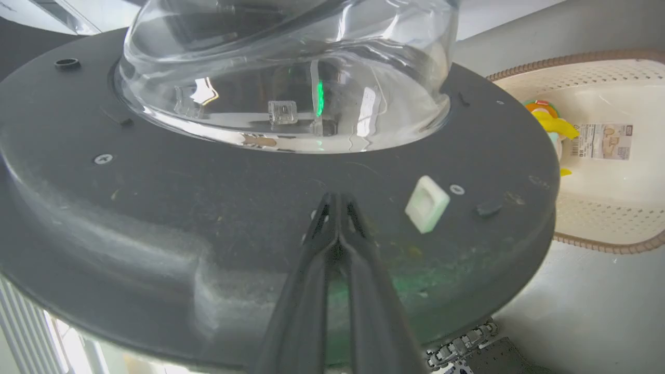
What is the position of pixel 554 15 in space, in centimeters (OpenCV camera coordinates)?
(38.8, -29.3, 42.1)

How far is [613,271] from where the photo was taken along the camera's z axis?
0.401 metres

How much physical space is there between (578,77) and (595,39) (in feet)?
0.306

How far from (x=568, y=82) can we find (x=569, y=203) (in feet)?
0.651

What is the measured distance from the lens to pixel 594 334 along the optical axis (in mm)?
436

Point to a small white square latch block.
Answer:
(427, 204)

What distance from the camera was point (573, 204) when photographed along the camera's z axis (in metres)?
0.411

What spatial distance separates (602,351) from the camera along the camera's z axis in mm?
423

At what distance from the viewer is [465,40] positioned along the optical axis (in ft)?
1.948

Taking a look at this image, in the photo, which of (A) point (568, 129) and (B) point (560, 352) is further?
(B) point (560, 352)

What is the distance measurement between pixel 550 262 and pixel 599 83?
336mm

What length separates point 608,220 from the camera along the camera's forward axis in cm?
34.6

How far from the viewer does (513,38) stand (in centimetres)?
49.5

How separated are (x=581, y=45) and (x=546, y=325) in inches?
21.29

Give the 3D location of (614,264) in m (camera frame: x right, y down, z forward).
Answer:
(0.473, 0.135, 0.399)

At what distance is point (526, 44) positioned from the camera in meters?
0.478
